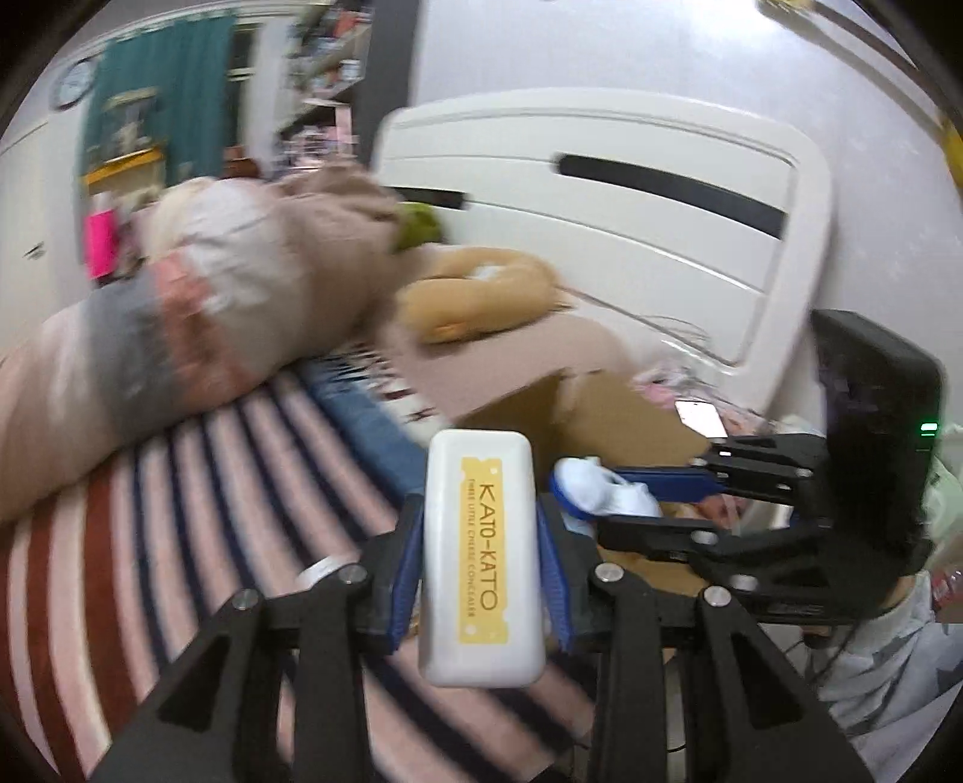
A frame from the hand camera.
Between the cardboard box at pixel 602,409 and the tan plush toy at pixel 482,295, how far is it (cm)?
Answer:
Roughly 31.7 centimeters.
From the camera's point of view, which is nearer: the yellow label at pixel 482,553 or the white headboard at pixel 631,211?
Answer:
The yellow label.
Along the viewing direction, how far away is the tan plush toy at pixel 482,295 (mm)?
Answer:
Roughly 582 millimeters.
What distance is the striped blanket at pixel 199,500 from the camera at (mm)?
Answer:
Roughly 370 millimeters.
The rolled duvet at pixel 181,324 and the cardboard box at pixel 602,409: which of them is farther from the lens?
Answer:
The rolled duvet.
